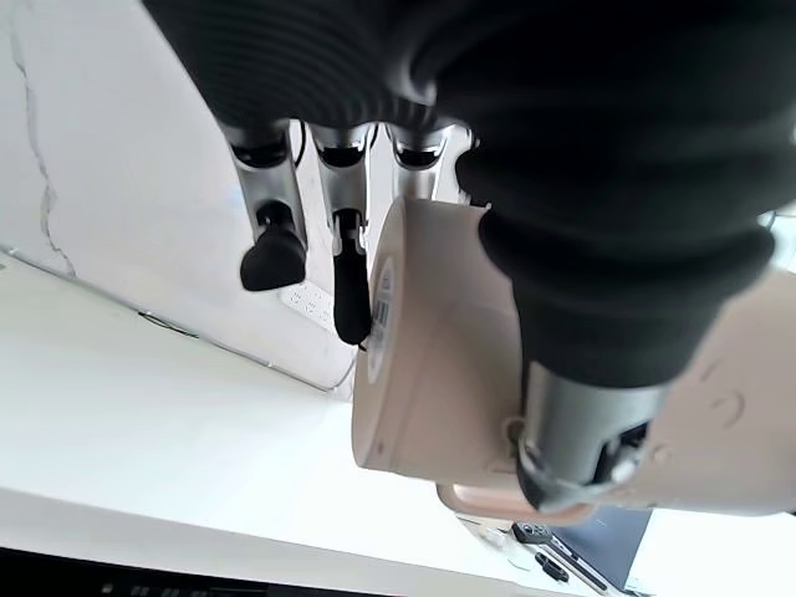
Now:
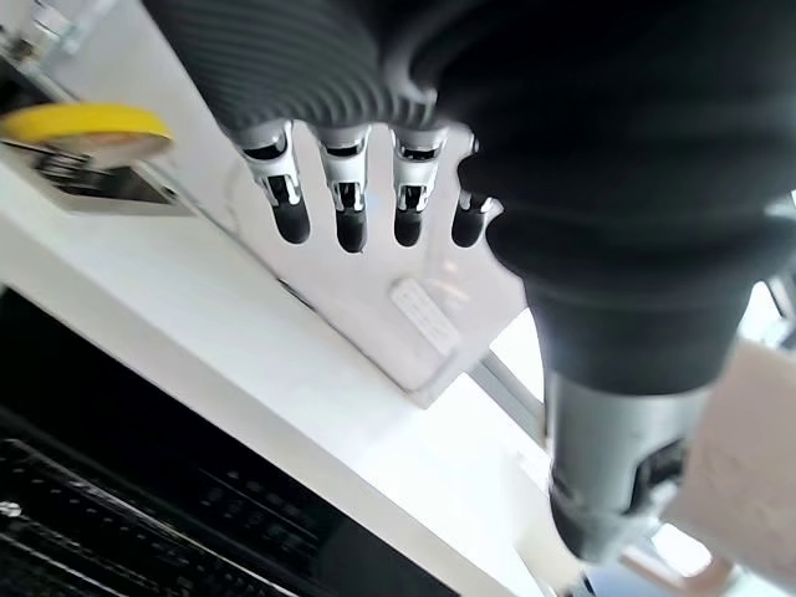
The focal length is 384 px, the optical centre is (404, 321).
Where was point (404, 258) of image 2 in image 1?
hidden
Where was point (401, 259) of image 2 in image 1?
hidden
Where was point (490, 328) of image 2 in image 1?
hidden
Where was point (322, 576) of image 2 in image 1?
out of view
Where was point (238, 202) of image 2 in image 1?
[57, 234]
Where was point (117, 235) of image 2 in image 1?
out of view
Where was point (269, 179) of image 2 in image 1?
moved
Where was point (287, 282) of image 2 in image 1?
[153, 313]
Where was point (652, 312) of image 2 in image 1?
on the gripper
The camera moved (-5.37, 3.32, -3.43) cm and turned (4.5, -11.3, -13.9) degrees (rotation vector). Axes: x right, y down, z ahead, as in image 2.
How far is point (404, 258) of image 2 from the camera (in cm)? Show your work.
Same point in image 1: hidden, so can't triangulate
Depth by eye ~ 85.8 cm
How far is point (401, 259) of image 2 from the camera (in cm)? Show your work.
Same point in image 1: hidden, so can't triangulate
Depth by eye ~ 85.7 cm
